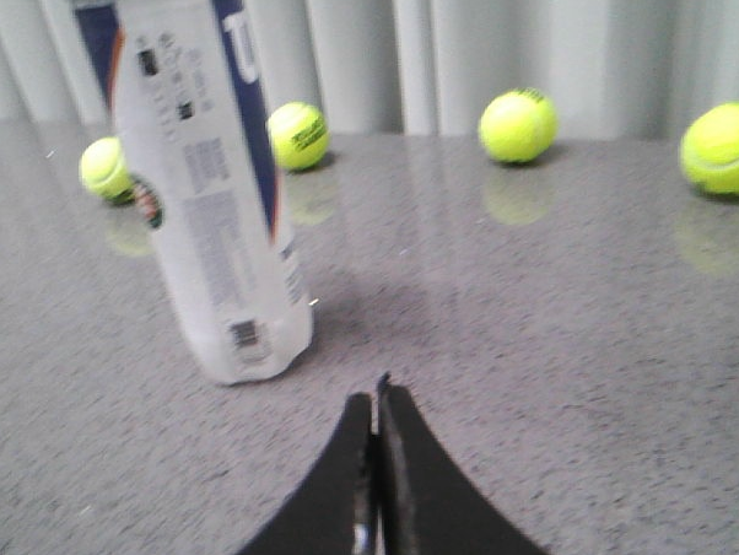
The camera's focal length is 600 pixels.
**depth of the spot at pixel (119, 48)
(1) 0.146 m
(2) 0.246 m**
2

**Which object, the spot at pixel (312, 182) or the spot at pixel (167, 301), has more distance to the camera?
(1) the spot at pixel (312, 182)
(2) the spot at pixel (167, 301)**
1

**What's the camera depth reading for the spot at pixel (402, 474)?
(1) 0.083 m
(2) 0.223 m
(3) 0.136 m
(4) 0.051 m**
1

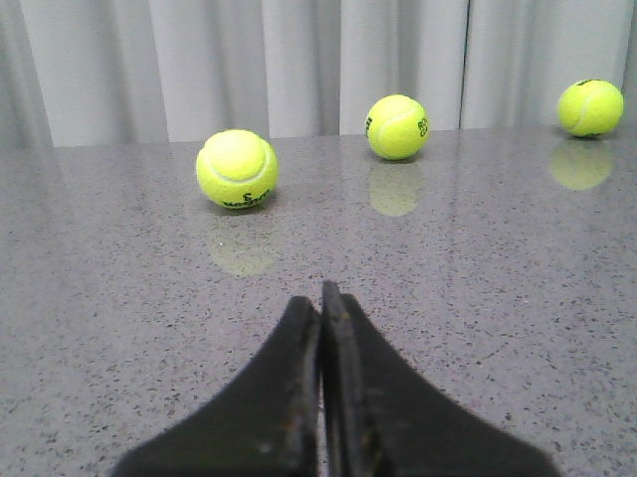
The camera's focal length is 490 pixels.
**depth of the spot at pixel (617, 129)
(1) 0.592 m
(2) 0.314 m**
1

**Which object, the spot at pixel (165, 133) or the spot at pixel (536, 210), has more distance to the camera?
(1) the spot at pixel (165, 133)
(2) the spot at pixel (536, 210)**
1

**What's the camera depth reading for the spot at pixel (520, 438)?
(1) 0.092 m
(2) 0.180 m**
2

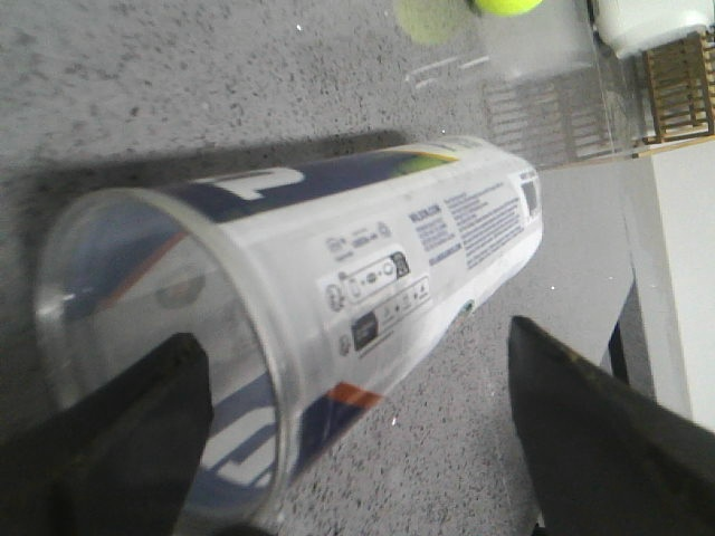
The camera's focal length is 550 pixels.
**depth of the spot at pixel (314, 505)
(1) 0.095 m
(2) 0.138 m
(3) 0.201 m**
3

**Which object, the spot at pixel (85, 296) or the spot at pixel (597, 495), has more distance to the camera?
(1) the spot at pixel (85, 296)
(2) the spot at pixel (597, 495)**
1

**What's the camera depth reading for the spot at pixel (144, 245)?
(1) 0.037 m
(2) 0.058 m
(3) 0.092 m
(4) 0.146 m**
4

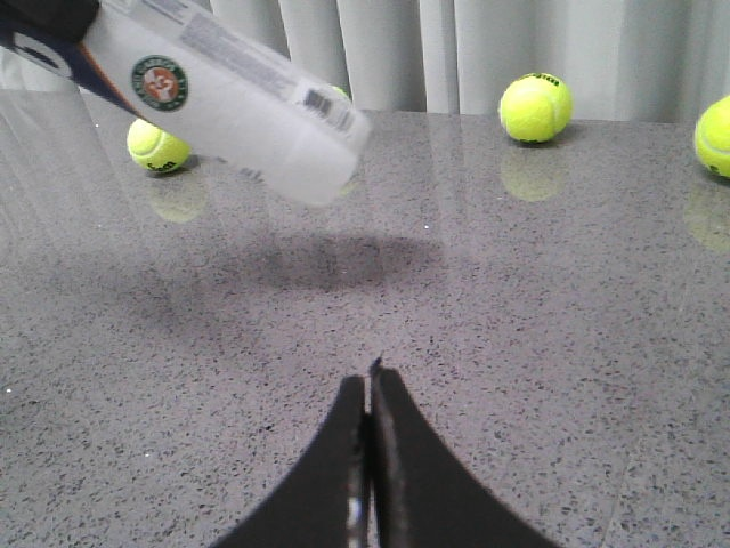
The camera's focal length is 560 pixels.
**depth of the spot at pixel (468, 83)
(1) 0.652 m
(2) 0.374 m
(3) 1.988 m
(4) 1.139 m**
1

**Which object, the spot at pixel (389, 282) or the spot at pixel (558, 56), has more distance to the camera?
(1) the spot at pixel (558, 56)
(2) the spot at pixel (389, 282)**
1

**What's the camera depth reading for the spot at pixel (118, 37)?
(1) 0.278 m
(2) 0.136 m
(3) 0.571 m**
1

